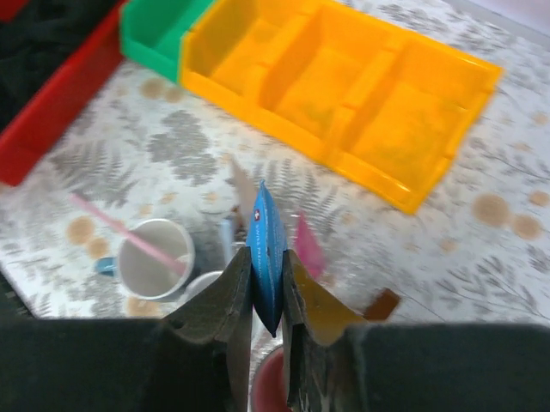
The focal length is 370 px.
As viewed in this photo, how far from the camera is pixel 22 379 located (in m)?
0.03

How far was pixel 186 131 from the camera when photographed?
1.766 ft

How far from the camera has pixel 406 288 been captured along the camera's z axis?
42.2 centimetres

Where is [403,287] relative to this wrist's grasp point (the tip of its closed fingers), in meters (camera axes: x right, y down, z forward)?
(0.149, 0.073, 0.273)

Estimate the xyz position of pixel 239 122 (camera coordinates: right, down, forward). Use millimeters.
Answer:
(-51, -119, 529)

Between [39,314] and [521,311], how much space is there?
0.58 metres

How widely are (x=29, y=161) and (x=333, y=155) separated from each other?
0.45 meters

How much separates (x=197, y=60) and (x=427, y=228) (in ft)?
1.24

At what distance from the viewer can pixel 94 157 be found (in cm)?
55.0

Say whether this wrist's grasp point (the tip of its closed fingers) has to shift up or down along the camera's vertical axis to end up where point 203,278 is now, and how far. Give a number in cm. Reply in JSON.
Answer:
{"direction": "down", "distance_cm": 4.9}

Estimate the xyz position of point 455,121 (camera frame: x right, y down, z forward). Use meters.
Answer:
(0.230, -0.108, 0.476)

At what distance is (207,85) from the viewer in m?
0.51

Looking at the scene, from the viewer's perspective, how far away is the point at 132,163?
1.756 feet

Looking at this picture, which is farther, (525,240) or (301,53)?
(301,53)

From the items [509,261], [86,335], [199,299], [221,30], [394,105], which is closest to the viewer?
[86,335]

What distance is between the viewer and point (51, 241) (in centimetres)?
51.5

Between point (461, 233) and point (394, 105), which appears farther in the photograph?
point (394, 105)

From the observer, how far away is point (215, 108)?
543mm

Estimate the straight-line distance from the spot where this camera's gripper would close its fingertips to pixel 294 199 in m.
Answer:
0.33

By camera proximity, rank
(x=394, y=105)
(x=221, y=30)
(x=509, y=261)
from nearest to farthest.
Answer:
(x=509, y=261) → (x=394, y=105) → (x=221, y=30)

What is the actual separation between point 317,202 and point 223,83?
23.5 centimetres

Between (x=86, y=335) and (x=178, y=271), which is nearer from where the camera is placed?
(x=86, y=335)

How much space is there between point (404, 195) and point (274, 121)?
181 mm

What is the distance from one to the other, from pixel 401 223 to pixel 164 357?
0.44m

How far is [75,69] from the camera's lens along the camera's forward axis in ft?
1.69

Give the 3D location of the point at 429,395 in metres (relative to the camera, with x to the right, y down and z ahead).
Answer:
(0.013, 0.015, 0.030)

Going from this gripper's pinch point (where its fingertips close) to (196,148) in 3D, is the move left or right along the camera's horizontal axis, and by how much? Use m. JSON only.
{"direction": "left", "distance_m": 0.109}
